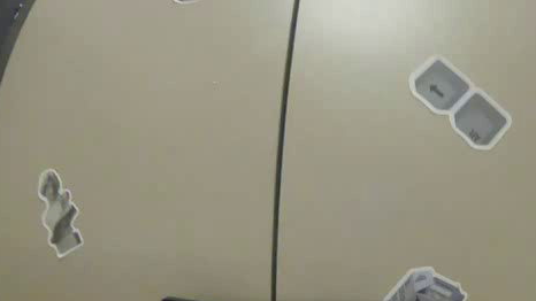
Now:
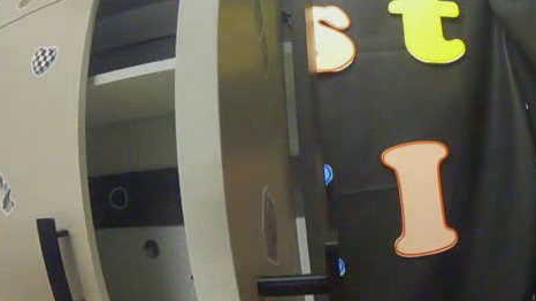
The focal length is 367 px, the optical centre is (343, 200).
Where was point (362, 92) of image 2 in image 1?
hidden
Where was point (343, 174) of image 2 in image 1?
hidden
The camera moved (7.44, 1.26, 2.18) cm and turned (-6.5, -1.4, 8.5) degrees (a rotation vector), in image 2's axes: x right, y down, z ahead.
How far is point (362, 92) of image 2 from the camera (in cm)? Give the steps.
Match in image 1: hidden, so can't triangulate
Depth by eye ≈ 84.6 cm
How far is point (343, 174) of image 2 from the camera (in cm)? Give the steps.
Match in image 1: hidden, so can't triangulate
Depth by eye ≈ 82.9 cm
